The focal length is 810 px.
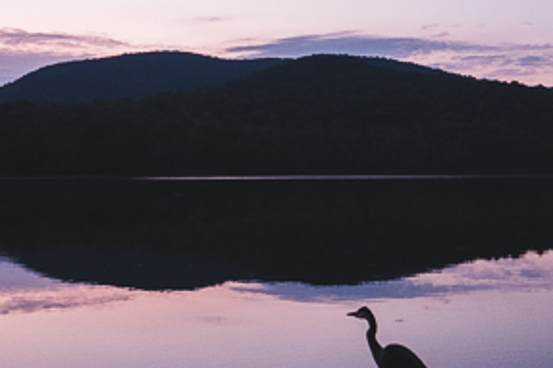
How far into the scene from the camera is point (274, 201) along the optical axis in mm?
62955

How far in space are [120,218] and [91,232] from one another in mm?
7393

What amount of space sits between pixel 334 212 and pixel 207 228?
33.6ft

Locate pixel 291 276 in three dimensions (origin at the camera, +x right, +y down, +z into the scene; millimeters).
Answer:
(521, 2985, 26220)

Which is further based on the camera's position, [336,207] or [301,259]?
[336,207]

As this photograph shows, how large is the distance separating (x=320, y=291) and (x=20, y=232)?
76.5 ft

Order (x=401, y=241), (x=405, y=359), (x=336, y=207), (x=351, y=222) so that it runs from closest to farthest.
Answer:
(x=405, y=359) < (x=401, y=241) < (x=351, y=222) < (x=336, y=207)

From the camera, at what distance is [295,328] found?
18433 mm

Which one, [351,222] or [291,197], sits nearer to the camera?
[351,222]

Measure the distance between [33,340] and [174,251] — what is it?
15647mm

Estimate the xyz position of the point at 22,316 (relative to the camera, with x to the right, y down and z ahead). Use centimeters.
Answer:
(-602, 322, 2067)

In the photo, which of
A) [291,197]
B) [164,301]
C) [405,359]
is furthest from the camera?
[291,197]

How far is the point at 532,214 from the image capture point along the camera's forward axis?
48.2m

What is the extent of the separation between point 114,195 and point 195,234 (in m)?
36.8

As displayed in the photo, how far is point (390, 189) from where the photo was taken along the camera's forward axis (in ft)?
254

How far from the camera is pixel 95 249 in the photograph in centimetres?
3449

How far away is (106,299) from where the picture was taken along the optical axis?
23.0 metres

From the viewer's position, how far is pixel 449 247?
32.6m

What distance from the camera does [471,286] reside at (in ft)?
76.3

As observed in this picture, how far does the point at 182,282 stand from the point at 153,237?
42.6ft

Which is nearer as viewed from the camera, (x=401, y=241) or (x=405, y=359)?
(x=405, y=359)

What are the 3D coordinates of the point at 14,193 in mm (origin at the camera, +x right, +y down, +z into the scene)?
(-24352, 995, 81595)

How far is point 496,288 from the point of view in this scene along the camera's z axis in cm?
2282
